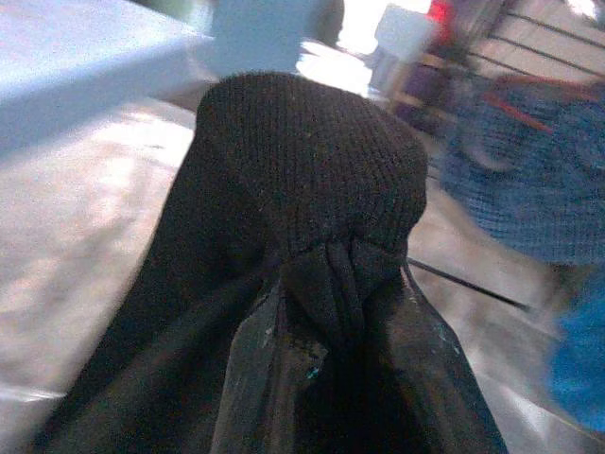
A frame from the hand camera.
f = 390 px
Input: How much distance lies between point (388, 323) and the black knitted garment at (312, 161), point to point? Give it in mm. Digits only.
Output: 30
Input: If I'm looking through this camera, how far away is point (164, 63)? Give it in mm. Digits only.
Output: 337
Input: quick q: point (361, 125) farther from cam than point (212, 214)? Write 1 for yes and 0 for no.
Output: 0
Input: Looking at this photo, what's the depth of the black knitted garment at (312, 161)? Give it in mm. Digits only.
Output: 67
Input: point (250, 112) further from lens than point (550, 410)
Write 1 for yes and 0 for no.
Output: 0
